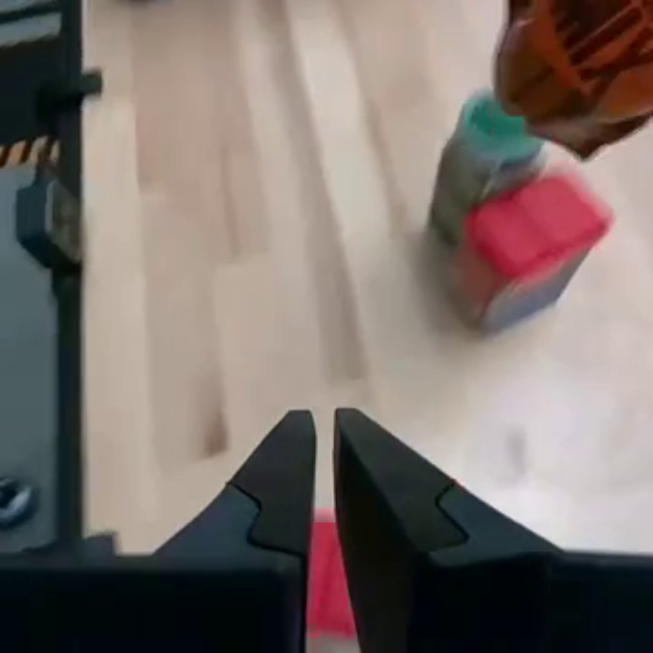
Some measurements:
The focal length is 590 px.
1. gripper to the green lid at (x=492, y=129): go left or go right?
Right.
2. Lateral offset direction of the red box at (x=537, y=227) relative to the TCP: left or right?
Right.
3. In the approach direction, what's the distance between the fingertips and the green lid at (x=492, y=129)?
21.6 centimeters.
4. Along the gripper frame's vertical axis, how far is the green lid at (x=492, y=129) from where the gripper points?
Up: 4.7 centimeters.
